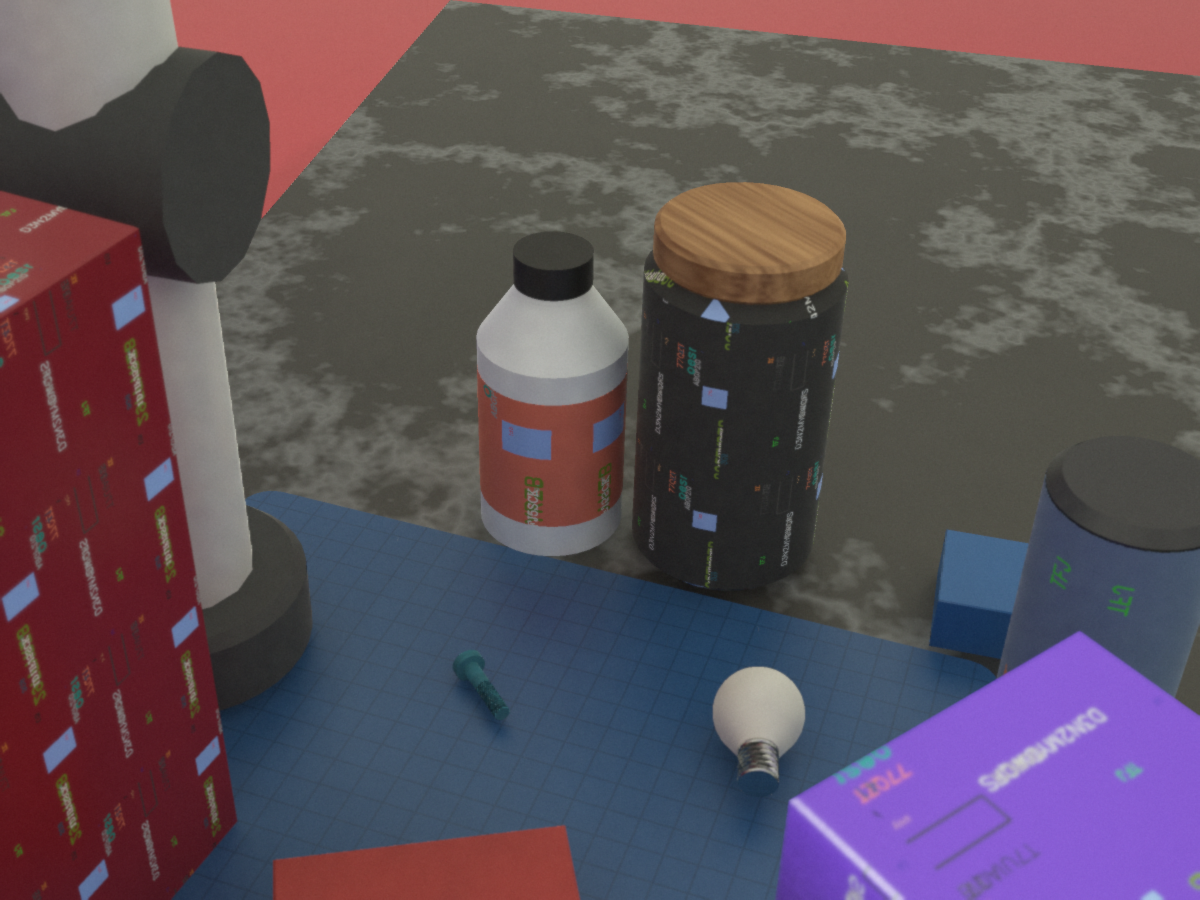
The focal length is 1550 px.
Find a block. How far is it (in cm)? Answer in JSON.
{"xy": [976, 593], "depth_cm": 57.4}
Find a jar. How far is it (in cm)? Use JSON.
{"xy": [736, 382], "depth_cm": 54.3}
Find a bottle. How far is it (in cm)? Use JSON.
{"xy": [552, 403], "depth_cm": 57.8}
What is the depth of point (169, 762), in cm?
45.9
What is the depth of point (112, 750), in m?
0.430
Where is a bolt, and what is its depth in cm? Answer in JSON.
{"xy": [475, 674], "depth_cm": 55.4}
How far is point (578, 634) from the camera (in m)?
0.584
